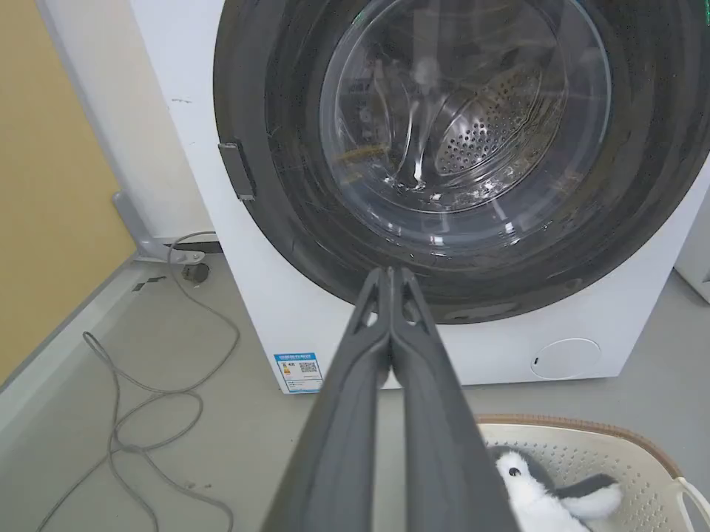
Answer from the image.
Prompt: How far does the camera sit from the spot at pixel (130, 388)?
Response: 0.796 m

Prompt: which one closer to camera, the spot at pixel (215, 369) or the spot at pixel (248, 112)?
Response: The spot at pixel (248, 112)

Prompt: Which one is farther, camera-wise: the spot at pixel (308, 44) or the spot at pixel (690, 420)?
Response: The spot at pixel (690, 420)

Prompt: What's the z-distance of the spot at pixel (15, 284) from the camera?
Response: 0.776 m

Prompt: The spot at pixel (668, 502) is how far from the camera?
Response: 0.353 m

